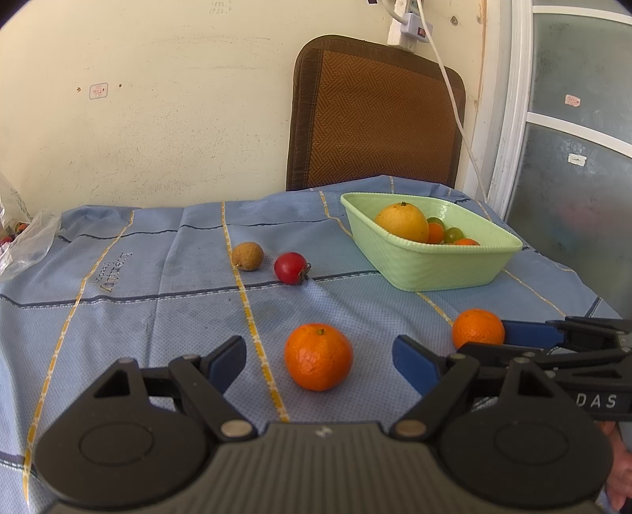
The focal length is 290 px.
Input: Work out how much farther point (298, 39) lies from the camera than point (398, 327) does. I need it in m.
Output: Roughly 0.155 m.
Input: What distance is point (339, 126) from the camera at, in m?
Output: I'd estimate 0.450 m.
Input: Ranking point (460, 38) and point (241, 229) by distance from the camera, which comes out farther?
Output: It would be point (460, 38).
